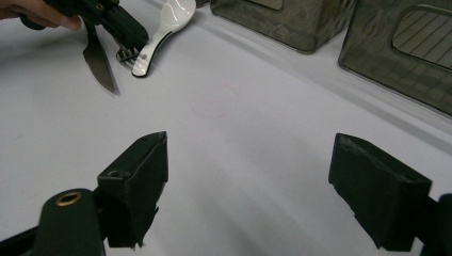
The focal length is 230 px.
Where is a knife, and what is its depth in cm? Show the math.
Position in the image: (95, 56)
Edges: (86, 62), (105, 54)
Apparent span = sqrt((105 - 86)^2 + (62 - 54)^2) = 21 px
True span: about 2.1 cm
Depth = focal length * true span / apparent span = 230 * 2.1 / 21 = 23.0 cm
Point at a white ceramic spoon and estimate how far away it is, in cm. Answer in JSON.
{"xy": [172, 18], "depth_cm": 27.8}
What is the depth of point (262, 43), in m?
0.239
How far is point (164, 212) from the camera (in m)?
0.137
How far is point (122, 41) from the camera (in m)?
0.231
